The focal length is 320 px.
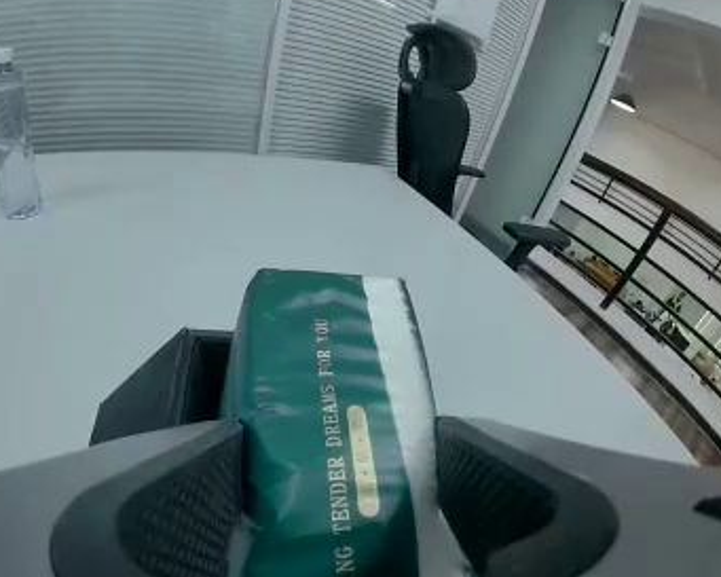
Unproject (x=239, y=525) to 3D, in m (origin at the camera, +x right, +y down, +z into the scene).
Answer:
(-0.033, 0.068, 0.076)

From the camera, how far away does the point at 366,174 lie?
2.584 ft

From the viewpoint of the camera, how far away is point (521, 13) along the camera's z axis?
1040 millimetres

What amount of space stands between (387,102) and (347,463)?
1.24 metres

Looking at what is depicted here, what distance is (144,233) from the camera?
37.1 cm

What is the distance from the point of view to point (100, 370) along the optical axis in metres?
0.22

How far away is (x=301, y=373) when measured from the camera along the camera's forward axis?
0.10m

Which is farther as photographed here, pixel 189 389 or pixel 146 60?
pixel 146 60

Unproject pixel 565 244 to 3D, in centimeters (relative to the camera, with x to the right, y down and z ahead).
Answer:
(64.2, -13.2, 90.9)

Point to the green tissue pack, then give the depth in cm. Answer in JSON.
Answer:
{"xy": [328, 430], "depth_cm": 8.8}

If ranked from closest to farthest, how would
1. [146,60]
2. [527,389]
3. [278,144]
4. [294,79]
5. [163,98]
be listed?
1. [527,389]
2. [146,60]
3. [163,98]
4. [294,79]
5. [278,144]

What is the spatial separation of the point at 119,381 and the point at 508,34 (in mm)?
1687

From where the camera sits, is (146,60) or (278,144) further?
(278,144)

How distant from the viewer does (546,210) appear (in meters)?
2.12

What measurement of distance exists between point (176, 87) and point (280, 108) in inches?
12.76

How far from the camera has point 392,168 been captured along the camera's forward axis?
50.28 inches

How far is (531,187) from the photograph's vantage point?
202.5 centimetres

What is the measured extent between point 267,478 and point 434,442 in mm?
50
